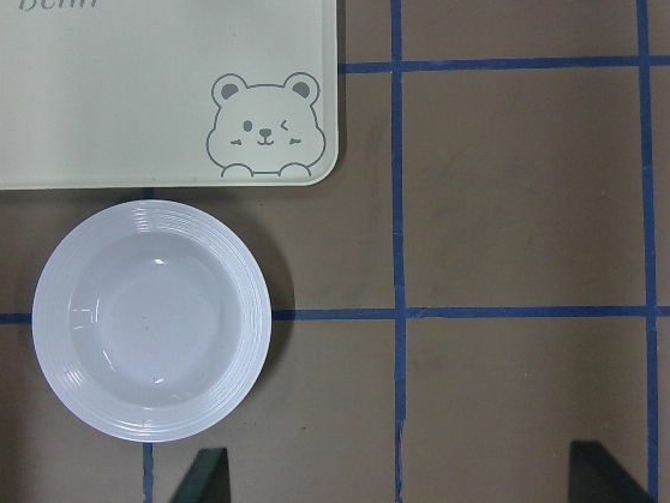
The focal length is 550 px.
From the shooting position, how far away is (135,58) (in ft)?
1.807

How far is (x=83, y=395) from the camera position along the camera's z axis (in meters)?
0.522

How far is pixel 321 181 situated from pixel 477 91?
17.4cm

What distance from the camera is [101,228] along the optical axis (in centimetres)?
52.1

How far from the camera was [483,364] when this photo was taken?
525mm

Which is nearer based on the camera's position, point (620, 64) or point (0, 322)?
point (620, 64)

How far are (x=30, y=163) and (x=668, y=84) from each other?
0.622 m

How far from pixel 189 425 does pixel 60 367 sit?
130mm

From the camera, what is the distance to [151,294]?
0.544 m

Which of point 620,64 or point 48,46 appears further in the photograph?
point 48,46

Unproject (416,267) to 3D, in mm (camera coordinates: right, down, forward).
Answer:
(78, 15, 531)

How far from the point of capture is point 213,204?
54.6 cm

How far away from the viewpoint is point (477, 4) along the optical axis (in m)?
0.531

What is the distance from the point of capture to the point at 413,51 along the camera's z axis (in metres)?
0.534

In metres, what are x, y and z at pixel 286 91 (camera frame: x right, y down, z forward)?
(-0.047, -0.155, 0.540)

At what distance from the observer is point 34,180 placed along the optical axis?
0.555m

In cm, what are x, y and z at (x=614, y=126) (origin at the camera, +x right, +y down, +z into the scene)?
(26.7, -12.0, 51.9)

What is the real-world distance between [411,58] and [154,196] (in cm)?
28.4

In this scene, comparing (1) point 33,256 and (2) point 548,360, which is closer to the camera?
(2) point 548,360

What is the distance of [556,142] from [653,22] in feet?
0.488

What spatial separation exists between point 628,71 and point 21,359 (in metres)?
0.653
